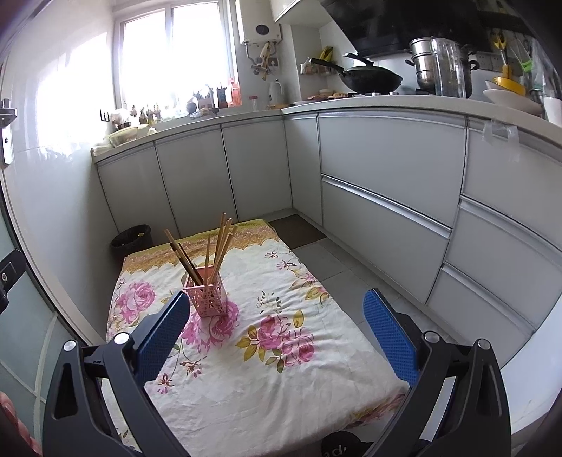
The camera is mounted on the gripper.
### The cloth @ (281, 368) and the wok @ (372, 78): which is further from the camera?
The wok

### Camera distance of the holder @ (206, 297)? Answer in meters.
0.456 meters

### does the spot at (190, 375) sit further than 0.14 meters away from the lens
Yes

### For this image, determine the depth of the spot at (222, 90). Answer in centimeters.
149.4 centimeters

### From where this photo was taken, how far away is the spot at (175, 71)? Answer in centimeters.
133.6 centimeters

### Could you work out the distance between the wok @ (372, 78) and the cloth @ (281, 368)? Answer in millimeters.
1145 millimeters

